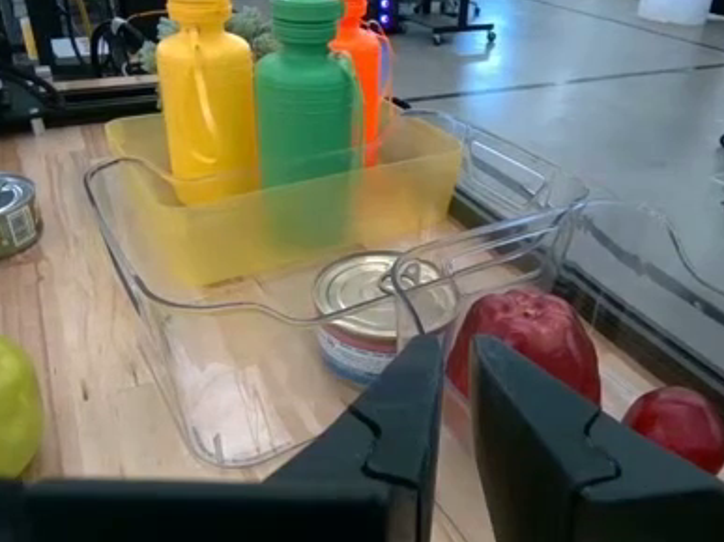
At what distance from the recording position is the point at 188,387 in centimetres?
35.3

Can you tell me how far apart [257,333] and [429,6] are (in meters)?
5.206

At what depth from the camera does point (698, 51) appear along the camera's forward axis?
16.209 feet

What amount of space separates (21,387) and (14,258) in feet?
0.719

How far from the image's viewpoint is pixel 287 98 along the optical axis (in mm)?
415

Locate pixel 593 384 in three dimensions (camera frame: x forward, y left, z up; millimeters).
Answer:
(262, -102, -50)

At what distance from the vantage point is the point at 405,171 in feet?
1.530

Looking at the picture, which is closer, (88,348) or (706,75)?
(88,348)

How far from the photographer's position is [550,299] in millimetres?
276

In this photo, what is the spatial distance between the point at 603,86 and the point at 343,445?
4.402 m

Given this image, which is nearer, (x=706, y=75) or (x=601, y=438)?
(x=601, y=438)

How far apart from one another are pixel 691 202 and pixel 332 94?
258.6 cm

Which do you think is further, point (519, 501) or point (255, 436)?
point (255, 436)

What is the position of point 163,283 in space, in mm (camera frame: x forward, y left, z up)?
(440, 140, -8)

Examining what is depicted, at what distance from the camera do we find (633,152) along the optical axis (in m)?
3.030

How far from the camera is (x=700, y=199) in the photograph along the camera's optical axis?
2.587 metres

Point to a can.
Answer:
(382, 305)

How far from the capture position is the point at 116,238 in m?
0.488
